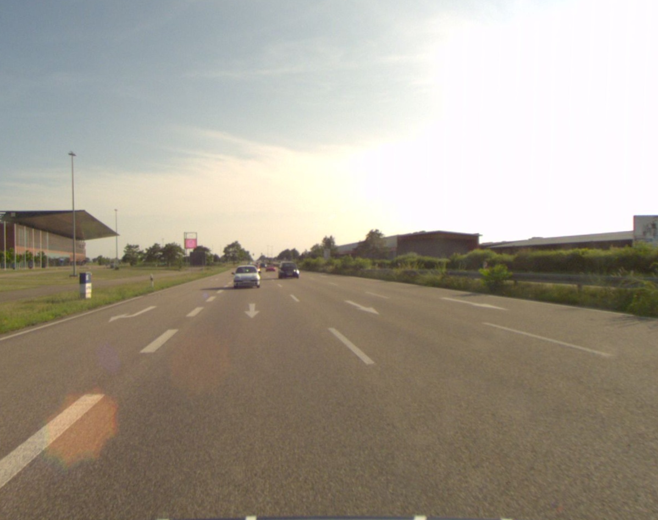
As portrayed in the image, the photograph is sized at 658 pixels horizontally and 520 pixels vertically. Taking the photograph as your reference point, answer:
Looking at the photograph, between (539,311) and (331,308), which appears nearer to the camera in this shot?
(539,311)

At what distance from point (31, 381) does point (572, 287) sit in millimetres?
16621

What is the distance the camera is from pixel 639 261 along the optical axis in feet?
153

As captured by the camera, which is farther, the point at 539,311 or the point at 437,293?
the point at 437,293

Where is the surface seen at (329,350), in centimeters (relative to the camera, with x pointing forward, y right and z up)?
(930, -9, -167)

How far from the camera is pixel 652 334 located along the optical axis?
10.9m

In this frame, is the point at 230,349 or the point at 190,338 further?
the point at 190,338

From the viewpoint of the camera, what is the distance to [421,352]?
904cm

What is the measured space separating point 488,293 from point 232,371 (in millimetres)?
15718

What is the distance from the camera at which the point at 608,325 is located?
481 inches

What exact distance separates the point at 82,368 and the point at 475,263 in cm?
7344

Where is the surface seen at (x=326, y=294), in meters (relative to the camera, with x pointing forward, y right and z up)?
(23.36, -0.36, -1.61)

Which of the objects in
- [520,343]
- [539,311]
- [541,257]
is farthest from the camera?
[541,257]

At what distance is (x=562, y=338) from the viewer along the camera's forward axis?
1050 centimetres

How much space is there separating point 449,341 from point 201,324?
6576mm

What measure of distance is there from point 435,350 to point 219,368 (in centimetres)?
387

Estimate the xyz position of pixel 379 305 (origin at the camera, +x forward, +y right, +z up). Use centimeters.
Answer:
(1780, 155, -158)

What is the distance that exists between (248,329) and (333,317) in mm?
2937

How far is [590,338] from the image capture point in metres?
10.5

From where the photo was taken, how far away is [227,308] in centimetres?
1805

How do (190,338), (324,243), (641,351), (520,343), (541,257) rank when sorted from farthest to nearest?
(324,243) → (541,257) → (190,338) → (520,343) → (641,351)

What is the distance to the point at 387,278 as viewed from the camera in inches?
1444

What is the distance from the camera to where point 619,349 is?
9.21 meters
